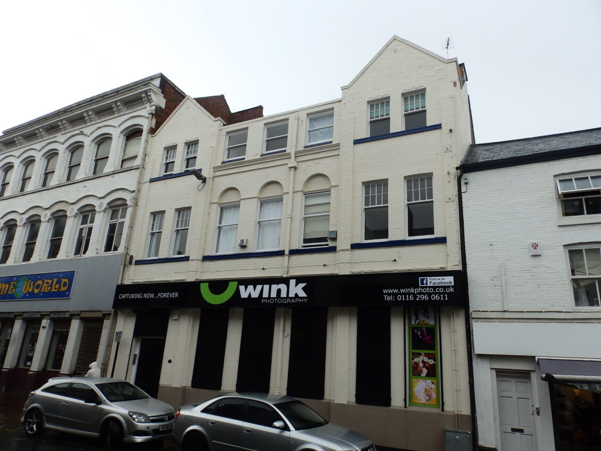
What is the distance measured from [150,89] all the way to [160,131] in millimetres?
2398

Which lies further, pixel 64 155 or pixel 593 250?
pixel 64 155

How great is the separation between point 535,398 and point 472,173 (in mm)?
6144

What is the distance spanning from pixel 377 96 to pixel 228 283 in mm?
8401

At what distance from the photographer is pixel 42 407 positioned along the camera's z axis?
11265mm

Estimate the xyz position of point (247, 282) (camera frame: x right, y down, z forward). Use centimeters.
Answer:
(-182, 195, 1408)

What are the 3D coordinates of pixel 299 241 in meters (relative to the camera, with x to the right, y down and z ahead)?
(-0.02, 0.54, 14.24)

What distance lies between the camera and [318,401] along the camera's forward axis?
39.9 ft

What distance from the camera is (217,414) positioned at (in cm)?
931

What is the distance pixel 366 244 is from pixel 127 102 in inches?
593

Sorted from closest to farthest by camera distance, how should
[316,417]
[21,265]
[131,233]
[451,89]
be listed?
[316,417]
[451,89]
[131,233]
[21,265]

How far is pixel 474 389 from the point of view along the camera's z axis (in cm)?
1031

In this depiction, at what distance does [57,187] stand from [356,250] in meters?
17.1

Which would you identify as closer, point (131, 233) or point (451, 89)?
point (451, 89)

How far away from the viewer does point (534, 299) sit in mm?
10391

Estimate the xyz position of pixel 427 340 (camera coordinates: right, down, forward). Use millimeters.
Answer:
(3496, 3166, 11406)

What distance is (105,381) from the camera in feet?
37.5

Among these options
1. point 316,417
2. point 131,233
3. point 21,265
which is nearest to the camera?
point 316,417

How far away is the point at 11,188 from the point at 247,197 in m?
16.9

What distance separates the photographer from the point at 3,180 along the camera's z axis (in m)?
25.2

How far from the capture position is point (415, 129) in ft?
43.7

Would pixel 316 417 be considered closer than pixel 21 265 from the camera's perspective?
Yes

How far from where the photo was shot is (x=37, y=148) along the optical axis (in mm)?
23860
